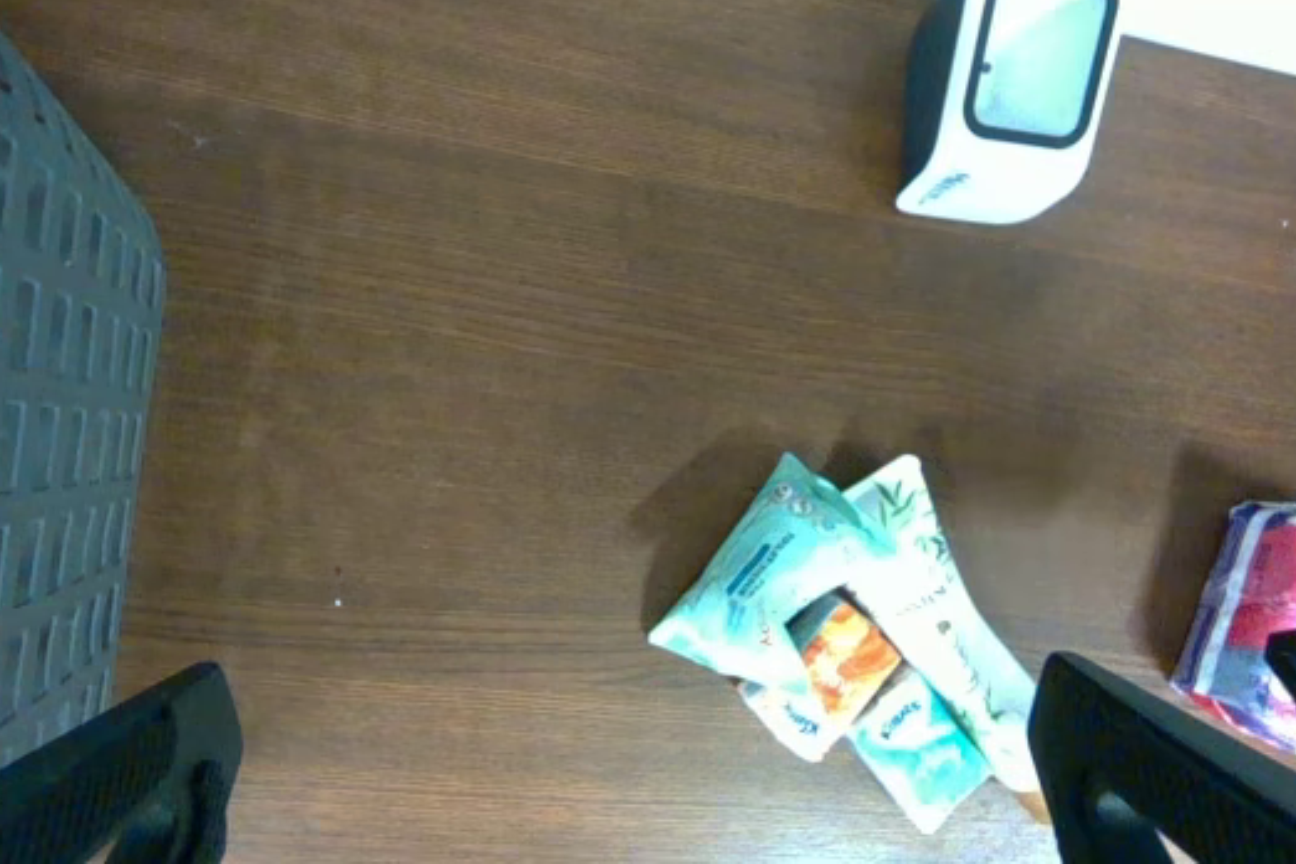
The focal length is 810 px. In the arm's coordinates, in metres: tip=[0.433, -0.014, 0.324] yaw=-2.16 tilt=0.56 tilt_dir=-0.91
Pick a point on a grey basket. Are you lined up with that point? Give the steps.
Grey basket: at (1, 242)
Going straight down, the gripper lands at: (515, 528)
Error right in the image ≈ -0.150 m
Error up in the image ≈ 0.090 m
Image right, in the arm's axes = (cos(yaw), sin(yaw)) = (cos(-2.16), sin(-2.16)) = (-0.556, -0.831)
Image up, in the arm's axes = (-sin(yaw), cos(yaw)) = (0.831, -0.556)
Move = error right · image right + error up · image up = -0.150 · (-0.556, -0.831) + 0.090 · (0.831, -0.556) = (0.158, 0.075) m
Target = tip + move = (0.433, -0.014) + (0.158, 0.075) = (0.591, 0.061) m
Length of the move = √(0.158² + 0.075²) = 0.175 m
Lined up (within 0.02 m)? 0.175 ≥ 0.02, so no
